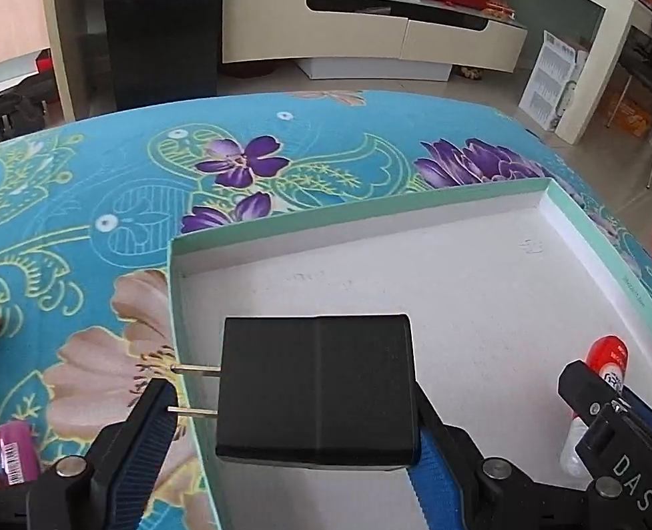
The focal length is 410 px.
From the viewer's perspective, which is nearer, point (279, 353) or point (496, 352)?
point (279, 353)

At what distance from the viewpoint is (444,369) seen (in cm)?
20.6

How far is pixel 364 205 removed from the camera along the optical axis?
0.242 meters

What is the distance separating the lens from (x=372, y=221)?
0.828 ft

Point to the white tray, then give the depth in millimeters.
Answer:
(506, 288), 250 millimeters

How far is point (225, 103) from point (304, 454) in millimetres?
327

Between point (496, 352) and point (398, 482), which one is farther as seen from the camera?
point (496, 352)

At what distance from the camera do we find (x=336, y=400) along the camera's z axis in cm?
9.4

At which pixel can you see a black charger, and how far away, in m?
[316,392], 0.095 m

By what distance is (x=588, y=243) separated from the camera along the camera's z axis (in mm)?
272

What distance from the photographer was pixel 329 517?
0.496 feet

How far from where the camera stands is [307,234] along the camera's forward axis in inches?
9.38

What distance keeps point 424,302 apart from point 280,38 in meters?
1.182

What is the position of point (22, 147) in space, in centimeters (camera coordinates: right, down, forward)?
(-25.4, -10.4, 26.8)

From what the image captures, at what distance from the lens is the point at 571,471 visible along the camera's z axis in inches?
6.34

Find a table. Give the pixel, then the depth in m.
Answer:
[39, 208], 0.233 m

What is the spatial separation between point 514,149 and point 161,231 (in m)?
0.340

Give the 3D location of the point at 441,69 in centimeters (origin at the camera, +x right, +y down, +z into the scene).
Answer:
(49.4, -80.4, 152.0)

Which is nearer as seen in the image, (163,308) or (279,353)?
(279,353)

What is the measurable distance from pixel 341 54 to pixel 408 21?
282mm

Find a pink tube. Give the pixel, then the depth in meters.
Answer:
(16, 452), 0.133 meters
